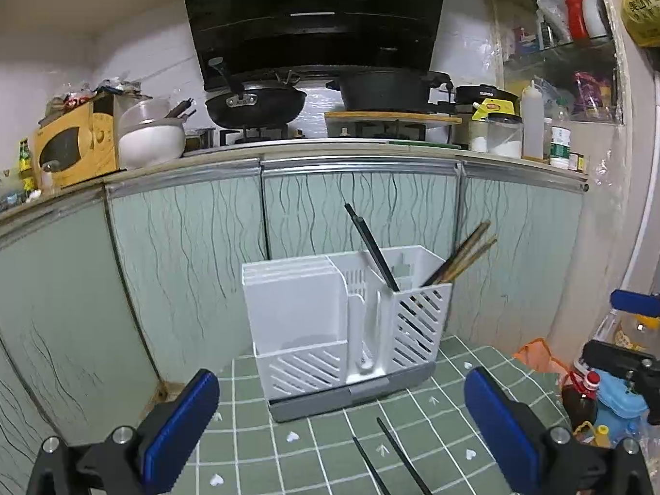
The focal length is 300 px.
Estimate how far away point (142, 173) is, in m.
0.566
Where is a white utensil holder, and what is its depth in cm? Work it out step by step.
Pixel: (328, 322)
Endpoints: (251, 333), (449, 300)
Size in the image = sqrt((449 - 251)^2 + (333 - 300)^2) = 201 px
Physical size ≈ 23.6 cm
Depth = focal length * physical size / size in the image = 300 * 23.6 / 201 = 35.2 cm
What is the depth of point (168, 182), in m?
0.585
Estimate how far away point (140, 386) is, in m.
0.742
